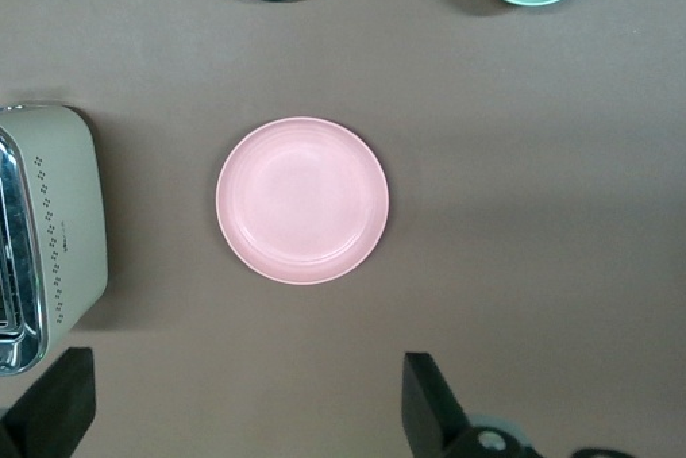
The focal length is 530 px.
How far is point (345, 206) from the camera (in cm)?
62.4
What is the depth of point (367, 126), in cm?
60.7
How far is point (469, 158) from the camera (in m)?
0.607
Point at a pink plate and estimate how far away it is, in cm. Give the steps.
Location: (303, 193)
Edge pixels: (216, 201), (388, 201)
Size in the image = 388 - 216 = 172 px
Real size ≈ 20.0 cm
Depth = focal length · real size / size in the image = 530 · 20.0 / 172 = 61.6 cm
